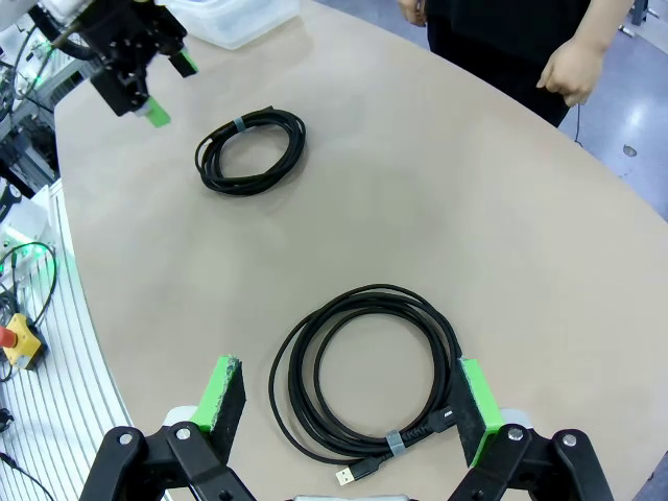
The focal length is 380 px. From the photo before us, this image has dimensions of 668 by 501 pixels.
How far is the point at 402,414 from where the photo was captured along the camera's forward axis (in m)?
0.296

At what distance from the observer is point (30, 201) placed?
2.187 ft

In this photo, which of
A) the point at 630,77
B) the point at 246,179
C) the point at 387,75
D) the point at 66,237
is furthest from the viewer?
the point at 630,77

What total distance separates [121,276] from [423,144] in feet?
1.302

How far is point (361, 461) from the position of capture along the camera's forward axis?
272mm

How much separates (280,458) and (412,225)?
0.255 meters

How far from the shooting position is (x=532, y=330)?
12.05 inches

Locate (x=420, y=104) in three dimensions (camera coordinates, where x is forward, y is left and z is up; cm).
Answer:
(45.5, -11.0, 20.0)

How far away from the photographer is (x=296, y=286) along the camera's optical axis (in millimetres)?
367

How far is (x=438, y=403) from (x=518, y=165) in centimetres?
27.5

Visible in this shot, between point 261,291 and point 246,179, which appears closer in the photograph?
point 261,291

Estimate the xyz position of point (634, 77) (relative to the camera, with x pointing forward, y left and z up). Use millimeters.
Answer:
(1623, -1876, 1137)

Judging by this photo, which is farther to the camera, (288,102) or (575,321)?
(288,102)

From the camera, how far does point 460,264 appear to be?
348 millimetres

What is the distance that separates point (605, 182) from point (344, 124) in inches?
13.06

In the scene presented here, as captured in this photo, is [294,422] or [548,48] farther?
[548,48]

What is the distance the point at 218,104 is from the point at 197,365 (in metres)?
0.388

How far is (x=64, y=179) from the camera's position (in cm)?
53.5

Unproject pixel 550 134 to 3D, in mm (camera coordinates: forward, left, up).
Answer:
(402, -269, 156)

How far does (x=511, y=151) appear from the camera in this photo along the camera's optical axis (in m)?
0.397

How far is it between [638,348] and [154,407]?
1.585ft

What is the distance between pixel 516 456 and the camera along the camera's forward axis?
76 millimetres

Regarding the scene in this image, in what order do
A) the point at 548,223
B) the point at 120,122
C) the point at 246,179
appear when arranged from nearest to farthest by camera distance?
1. the point at 548,223
2. the point at 246,179
3. the point at 120,122
